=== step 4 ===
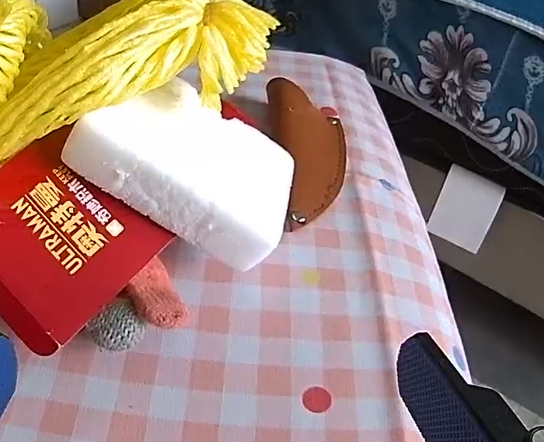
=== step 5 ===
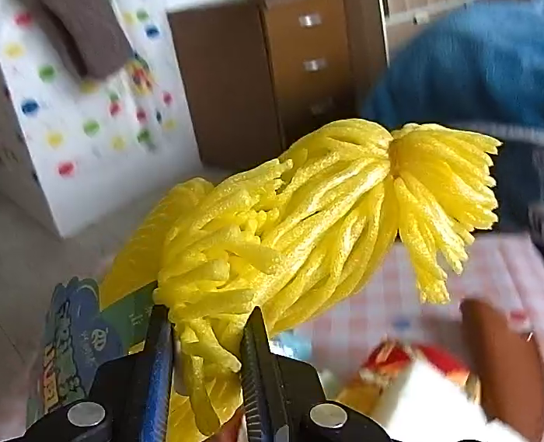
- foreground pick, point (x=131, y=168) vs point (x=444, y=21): point (x=444, y=21)
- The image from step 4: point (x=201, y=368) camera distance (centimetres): 20
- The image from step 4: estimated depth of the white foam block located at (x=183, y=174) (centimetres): 20
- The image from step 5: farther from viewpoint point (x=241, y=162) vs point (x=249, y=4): point (x=241, y=162)
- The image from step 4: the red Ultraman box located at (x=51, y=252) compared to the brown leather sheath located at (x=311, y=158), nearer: red Ultraman box
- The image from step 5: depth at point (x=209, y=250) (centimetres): 12
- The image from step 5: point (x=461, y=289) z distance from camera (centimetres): 39
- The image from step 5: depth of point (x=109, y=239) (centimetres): 142
